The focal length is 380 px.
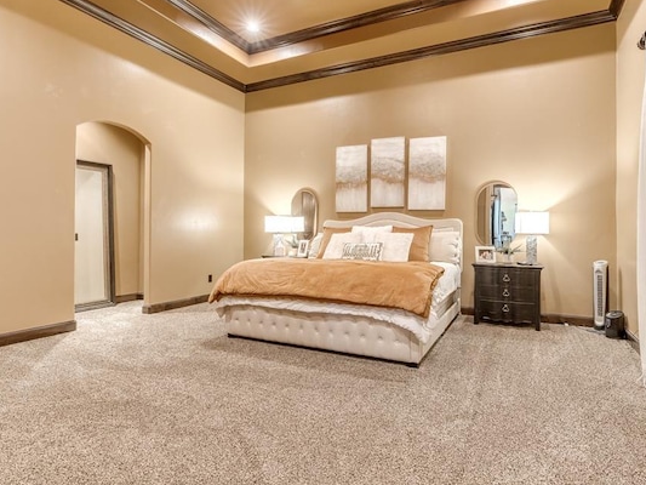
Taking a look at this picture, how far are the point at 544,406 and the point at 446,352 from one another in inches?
41.5

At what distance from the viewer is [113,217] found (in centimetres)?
576

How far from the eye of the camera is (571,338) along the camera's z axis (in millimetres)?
3583

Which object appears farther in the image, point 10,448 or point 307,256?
point 307,256

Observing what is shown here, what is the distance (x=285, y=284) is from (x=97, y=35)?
11.4 feet

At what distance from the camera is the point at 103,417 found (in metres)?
2.22

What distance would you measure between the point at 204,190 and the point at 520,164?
423 cm

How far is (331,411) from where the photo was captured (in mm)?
2224

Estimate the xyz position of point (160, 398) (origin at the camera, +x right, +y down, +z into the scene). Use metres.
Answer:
(-0.99, 0.95, 2.45)

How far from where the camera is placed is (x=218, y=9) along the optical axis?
4.48 meters

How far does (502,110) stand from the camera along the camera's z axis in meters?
4.46

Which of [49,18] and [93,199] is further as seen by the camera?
[93,199]

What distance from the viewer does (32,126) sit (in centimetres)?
374

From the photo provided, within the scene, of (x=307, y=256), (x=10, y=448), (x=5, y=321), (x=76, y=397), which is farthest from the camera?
(x=307, y=256)

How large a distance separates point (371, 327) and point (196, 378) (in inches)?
51.8

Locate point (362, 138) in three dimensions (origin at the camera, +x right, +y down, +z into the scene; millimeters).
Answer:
(568, -1450, 5319)

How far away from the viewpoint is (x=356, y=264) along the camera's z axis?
10.8 feet

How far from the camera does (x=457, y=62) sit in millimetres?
4678

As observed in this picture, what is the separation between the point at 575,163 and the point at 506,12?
1.78m

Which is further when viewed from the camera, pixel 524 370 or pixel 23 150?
pixel 23 150

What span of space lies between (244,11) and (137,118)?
1791 millimetres

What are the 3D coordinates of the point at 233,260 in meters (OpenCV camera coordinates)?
(-1.39, 0.27, 6.14)

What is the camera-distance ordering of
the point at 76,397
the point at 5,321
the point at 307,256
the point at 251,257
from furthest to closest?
the point at 251,257
the point at 307,256
the point at 5,321
the point at 76,397
